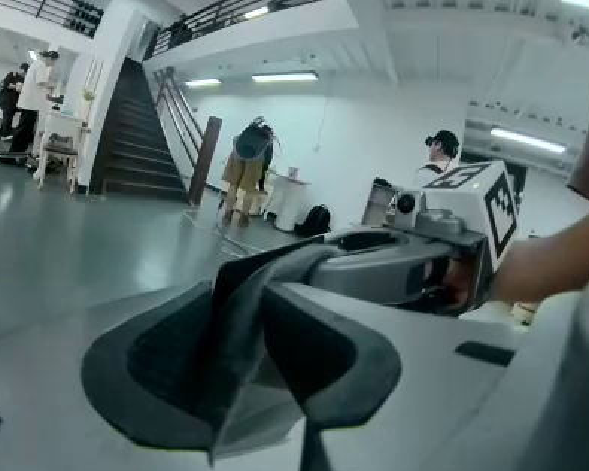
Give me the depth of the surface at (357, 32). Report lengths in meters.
The camera is 1.675 m from the surface at (357, 32).
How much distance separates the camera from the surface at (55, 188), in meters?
About 1.358 m.
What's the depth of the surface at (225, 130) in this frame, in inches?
Maybe 160.3 in.
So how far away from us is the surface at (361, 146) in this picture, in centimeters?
Approximately 299.8 cm.
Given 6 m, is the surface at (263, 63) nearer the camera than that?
Yep.
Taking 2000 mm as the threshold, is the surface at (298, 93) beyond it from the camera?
Yep.
